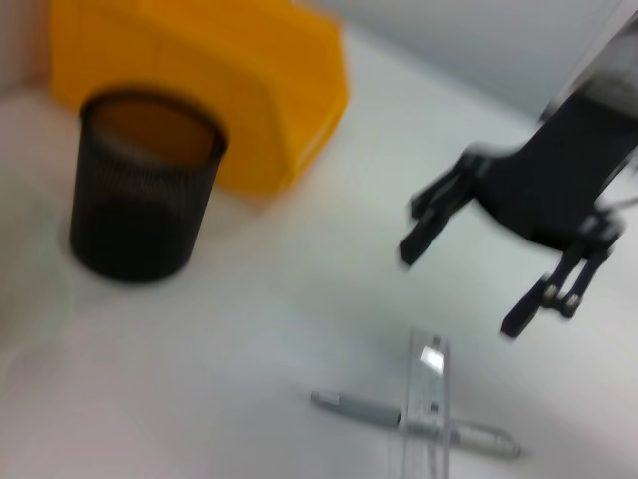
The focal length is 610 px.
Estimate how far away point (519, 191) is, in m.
0.332
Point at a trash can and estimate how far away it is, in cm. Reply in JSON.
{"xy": [150, 167], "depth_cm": 32.4}
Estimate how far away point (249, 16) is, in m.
0.526
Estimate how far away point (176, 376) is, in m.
0.348
